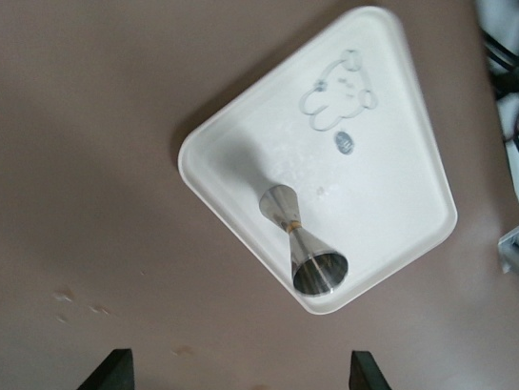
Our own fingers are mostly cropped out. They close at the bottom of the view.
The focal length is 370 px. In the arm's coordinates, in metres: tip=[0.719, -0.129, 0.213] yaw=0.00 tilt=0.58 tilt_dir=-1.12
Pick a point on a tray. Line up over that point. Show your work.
Tray: pixel (394, 143)
Going straight down, the gripper lands at: (188, 175)
Offset right in the image ~ 0.212 m
Offset up in the image ~ 0.002 m
Image right, in the arm's axes = (cos(yaw), sin(yaw)) = (cos(0.00), sin(0.00)) = (1.000, 0.000)
Image up, in the arm's axes = (-sin(yaw), cos(yaw)) = (0.000, 1.000)
Move = offset right * image right + offset up * image up = 0.212 * (1.000, 0.000) + 0.002 * (0.000, 1.000) = (0.212, 0.002) m
New position = tip + move = (0.719, -0.129) + (0.212, 0.002) = (0.931, -0.127) m
Length of the move = sqrt(0.212**2 + 0.002**2) = 0.212 m
Lined up already (within 0.02 m)? 0.212 >= 0.02, so no
